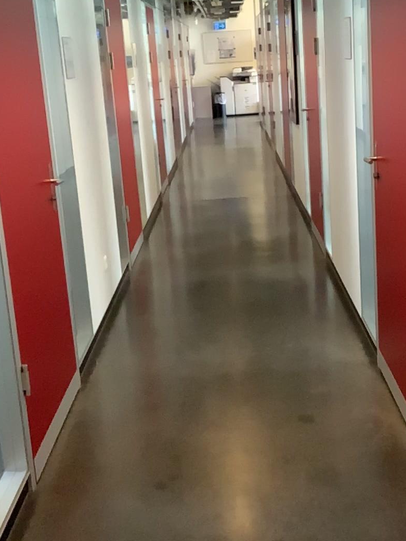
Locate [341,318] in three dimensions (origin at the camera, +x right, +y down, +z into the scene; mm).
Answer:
(815, 279, 4887)

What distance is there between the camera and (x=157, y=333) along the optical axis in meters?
4.89

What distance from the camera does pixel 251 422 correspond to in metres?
3.62

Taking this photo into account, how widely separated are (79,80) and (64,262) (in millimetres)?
1122

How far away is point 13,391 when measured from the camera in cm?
304

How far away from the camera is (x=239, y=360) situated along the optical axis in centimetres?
436

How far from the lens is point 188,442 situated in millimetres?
3476

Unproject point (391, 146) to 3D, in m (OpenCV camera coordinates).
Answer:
(0.76, -0.50, 3.29)

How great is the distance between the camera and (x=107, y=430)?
3639 mm

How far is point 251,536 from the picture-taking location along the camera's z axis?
2.78 metres

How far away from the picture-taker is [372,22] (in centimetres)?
354

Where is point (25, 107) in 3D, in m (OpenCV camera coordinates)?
(-0.74, -0.68, 3.45)

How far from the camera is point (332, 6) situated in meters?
4.48
